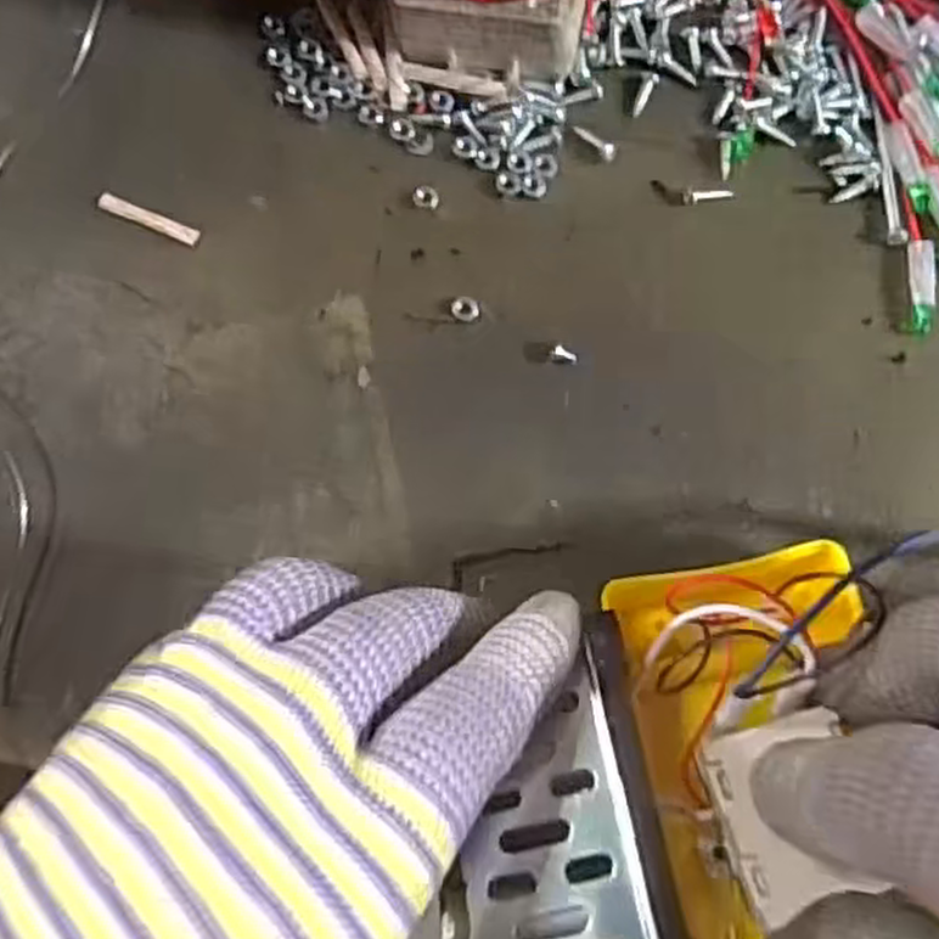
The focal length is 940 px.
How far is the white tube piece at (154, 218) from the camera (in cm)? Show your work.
Edge pixels: (97, 199), (199, 241)
Physical size ≈ 3.2 cm
Size in the image = √((199 − 97)² + (241 − 199)²) = 110 px
Depth = focal length × physical size / size in the image = 940 × 3.2 / 110 = 27.3 cm
